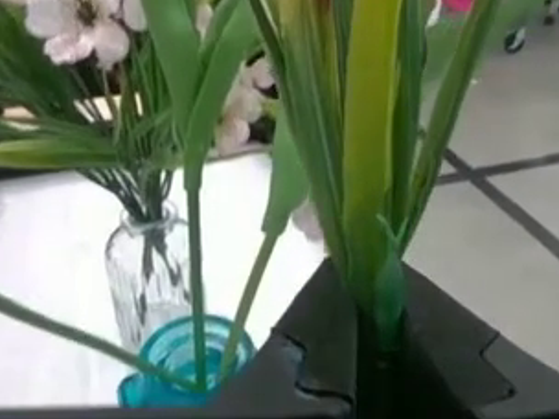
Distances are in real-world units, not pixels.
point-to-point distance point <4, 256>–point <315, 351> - 48.0 centimeters
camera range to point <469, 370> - 6.7 centimeters
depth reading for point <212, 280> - 46.6 centimeters
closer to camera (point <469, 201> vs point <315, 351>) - point <315, 351>
